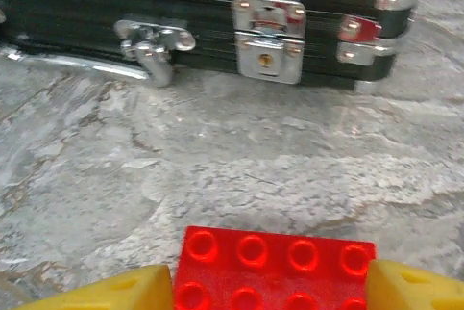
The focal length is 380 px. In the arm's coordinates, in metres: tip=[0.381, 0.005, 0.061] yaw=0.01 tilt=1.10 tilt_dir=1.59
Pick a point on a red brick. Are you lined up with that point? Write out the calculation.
Red brick: at (274, 293)
Going straight down, the gripper lands at: (270, 303)
Offset right in the image ~ 0.001 m
Offset up in the image ~ 0.003 m
Image right, in the arm's axes = (cos(yaw), sin(yaw)) = (cos(0.01), sin(0.01)) = (1.000, 0.010)
Image up, in the arm's axes = (-sin(yaw), cos(yaw)) = (-0.010, 1.000)
Move = offset right * image right + offset up * image up = 0.001 * (1.000, 0.010) + 0.003 * (-0.010, 1.000) = (0.001, 0.003) m
Target = tip + move = (0.381, 0.005) + (0.001, 0.003) = (0.382, 0.008) m
Length of the move = sqrt(0.001**2 + 0.003**2) = 0.003 m
Lined up (within 0.02 m)? 0.003 < 0.02, so yes
